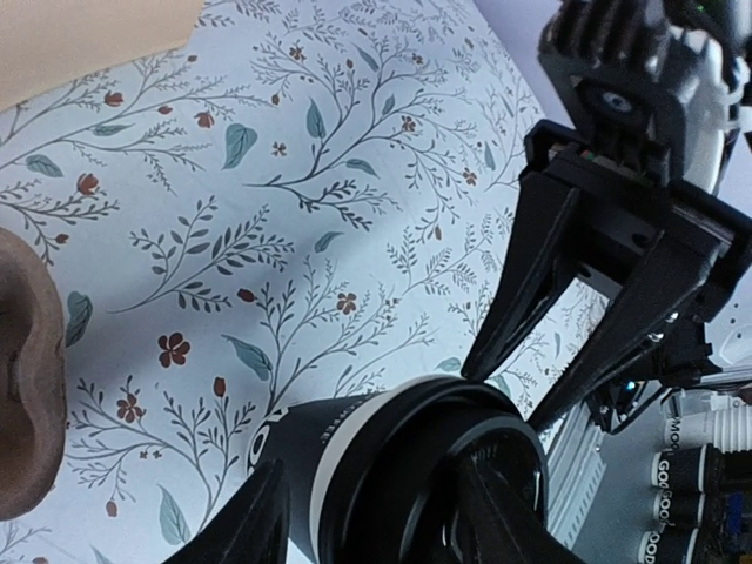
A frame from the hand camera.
what correction lines the end effector up with the tan paper bag located at <92, 38>? horizontal and vertical
Roughly is fine. 14 cm left / 13 cm up.
Compute the distance along the gripper's forward axis from the finger tips to the tan paper bag located at <92, 38>. Roughly is fine. 12 cm.
